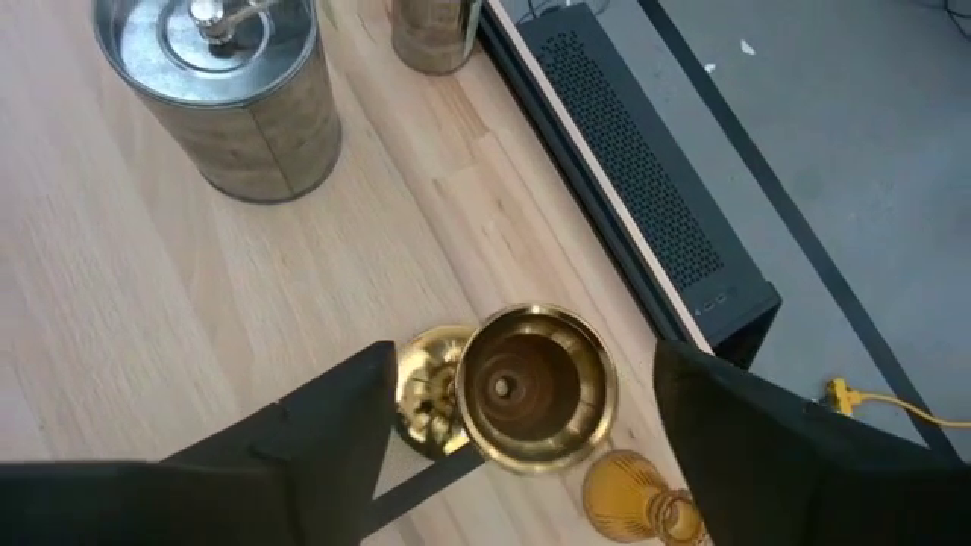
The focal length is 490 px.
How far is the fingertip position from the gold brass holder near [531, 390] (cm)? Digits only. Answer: 0.9
